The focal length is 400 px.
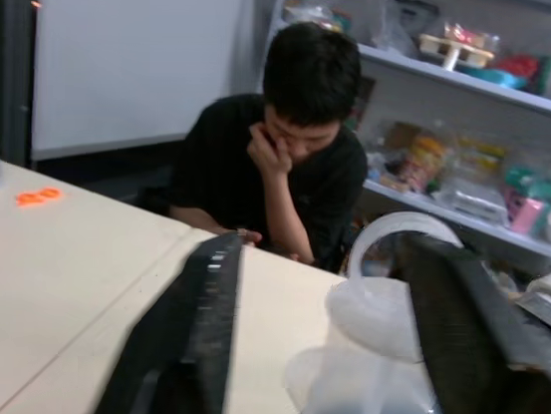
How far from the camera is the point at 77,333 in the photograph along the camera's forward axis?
1.281 feet

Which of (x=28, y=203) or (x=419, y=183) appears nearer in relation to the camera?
(x=28, y=203)

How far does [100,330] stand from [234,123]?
23.44 inches

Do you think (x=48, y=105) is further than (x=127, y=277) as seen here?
Yes

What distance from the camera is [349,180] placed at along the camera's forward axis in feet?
2.932

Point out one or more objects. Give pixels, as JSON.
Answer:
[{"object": "plunger ring", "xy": [403, 235]}]

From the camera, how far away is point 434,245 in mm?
89

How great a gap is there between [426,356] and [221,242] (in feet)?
0.170

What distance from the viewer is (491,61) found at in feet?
4.803

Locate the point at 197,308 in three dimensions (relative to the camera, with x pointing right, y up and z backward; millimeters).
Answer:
(-13, -18, -67)

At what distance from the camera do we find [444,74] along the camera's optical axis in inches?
54.60

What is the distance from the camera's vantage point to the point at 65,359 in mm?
359

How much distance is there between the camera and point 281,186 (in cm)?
85.2

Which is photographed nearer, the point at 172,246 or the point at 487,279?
the point at 487,279

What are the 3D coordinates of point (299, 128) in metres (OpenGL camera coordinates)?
(0.045, 0.149, -0.749)

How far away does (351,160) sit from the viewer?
2.934ft

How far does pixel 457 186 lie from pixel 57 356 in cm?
147.3

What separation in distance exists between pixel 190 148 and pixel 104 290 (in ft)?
1.763
